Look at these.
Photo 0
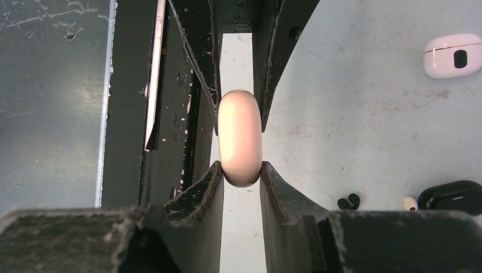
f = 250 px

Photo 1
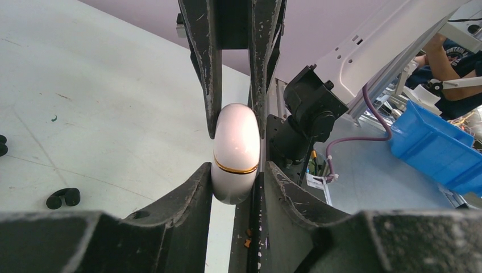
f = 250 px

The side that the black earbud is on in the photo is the left.
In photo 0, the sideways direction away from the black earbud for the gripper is left.
